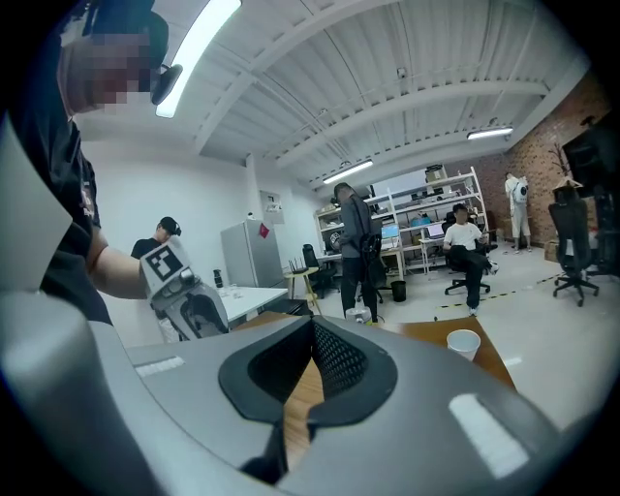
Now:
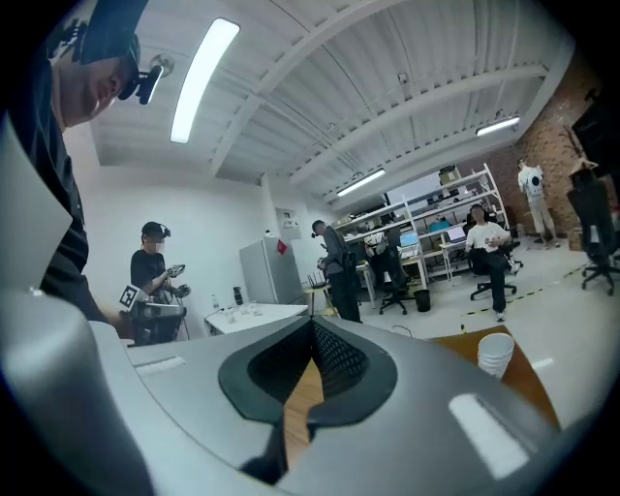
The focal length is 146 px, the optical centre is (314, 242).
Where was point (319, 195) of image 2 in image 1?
[305, 181]
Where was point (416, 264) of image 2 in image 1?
[394, 256]
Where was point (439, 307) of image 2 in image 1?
[414, 298]
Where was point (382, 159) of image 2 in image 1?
[371, 150]
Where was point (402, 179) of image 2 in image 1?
[389, 173]
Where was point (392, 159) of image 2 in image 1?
[381, 151]
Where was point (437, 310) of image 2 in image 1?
[412, 301]
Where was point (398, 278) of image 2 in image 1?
[377, 268]
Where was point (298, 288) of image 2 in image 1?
[279, 272]
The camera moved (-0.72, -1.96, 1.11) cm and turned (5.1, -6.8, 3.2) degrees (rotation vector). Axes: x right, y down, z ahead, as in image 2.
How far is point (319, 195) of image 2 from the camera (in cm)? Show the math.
In image 1: (305, 181)
Lens distortion: small
With the camera's turn undone = (305, 181) rotated by (-5.1, 6.8, -3.2) degrees = (319, 196)
Shift in y = 196 - 195 = 1 px, too small to triangulate
Estimated depth: about 408.2 cm
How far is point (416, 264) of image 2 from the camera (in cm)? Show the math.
In image 1: (394, 256)
Lens distortion: too large to triangulate
Estimated depth: about 252.9 cm
